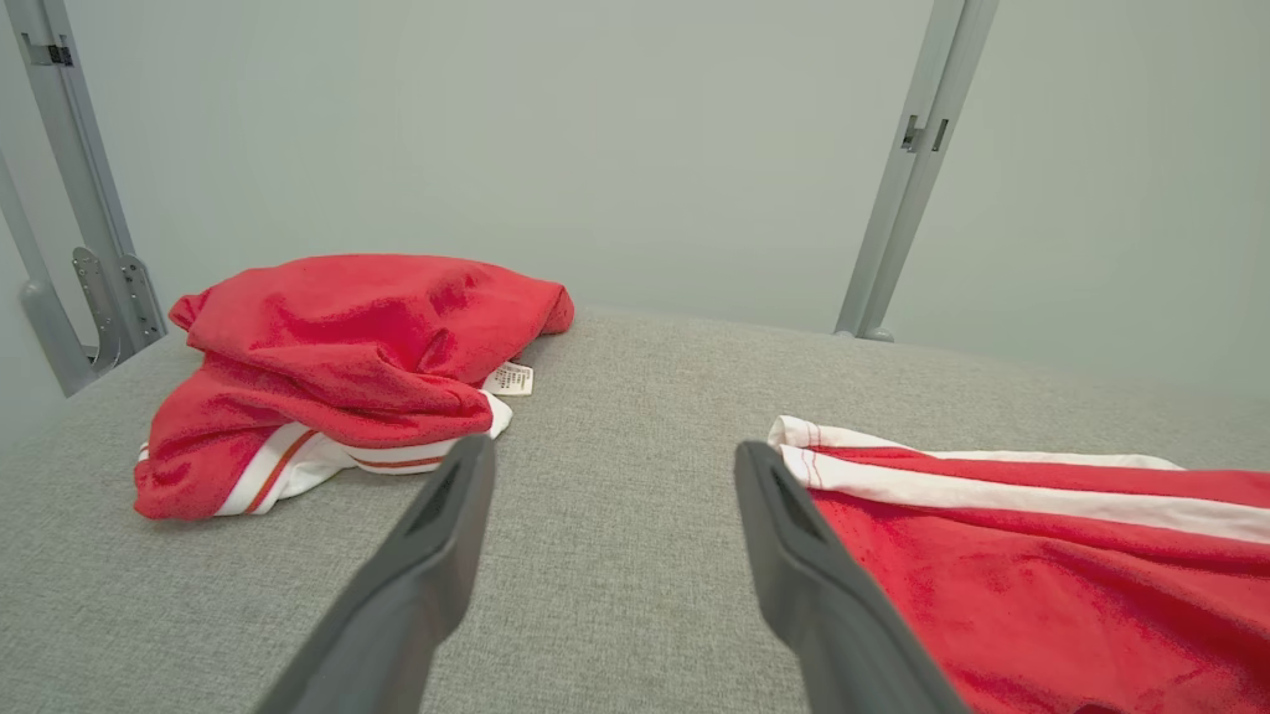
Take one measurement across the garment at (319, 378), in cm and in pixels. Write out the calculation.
True size ~ 23.5 cm
Edge pixels: (158, 411), (565, 329)
Apparent size = sqrt((565 - 158)**2 + (411 - 329)**2) = 415 px
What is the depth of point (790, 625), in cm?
7.8
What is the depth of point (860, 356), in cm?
43.0
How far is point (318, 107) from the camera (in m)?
0.674
